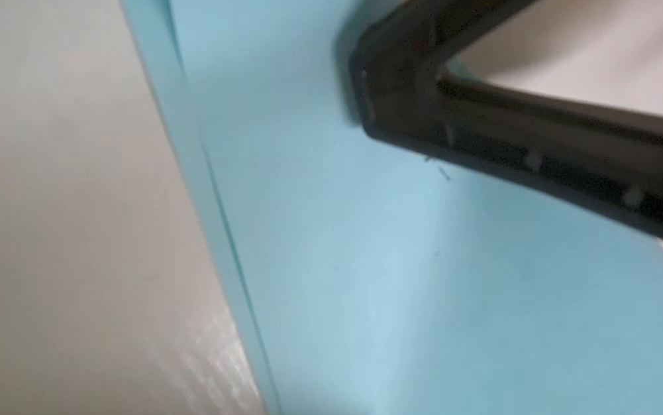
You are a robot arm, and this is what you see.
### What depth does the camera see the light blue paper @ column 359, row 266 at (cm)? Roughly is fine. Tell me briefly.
Somewhere near 9 centimeters.

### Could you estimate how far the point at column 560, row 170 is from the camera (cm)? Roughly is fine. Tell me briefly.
That's 7 centimeters.

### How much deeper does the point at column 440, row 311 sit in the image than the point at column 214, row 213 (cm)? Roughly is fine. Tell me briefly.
About 2 centimeters.

